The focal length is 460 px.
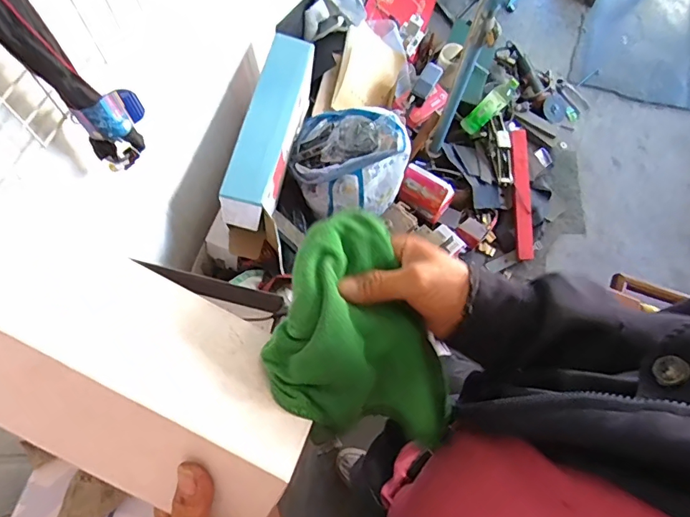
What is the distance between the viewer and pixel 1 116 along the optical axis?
1.773 feet

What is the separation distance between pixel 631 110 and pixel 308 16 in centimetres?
117.3

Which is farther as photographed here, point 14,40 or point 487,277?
point 14,40

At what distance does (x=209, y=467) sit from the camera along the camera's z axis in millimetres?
295

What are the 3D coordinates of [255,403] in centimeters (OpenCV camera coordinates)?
(-6.2, 10.1, 32.7)

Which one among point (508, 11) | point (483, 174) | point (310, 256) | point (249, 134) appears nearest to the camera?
point (310, 256)

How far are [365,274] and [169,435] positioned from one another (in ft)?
0.575

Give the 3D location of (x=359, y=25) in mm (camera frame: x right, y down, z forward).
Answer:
(42, -673, 1331)

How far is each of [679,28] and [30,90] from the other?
1.885 metres

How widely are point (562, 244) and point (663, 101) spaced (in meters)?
0.637

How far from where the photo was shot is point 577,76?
1682mm

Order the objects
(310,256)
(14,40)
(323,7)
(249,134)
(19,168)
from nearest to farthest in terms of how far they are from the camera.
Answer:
(310,256)
(14,40)
(19,168)
(249,134)
(323,7)

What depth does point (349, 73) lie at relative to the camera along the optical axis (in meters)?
1.376

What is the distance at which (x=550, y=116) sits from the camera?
1.623 m

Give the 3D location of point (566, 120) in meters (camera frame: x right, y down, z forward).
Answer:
(0.798, -0.497, 1.646)

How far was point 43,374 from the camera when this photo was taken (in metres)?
0.291

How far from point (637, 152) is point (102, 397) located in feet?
5.897

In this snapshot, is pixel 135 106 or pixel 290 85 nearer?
pixel 135 106

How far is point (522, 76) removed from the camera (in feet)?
5.253

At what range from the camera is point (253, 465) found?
0.288 m

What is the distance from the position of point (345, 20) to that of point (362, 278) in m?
1.188

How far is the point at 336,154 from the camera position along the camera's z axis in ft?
3.649
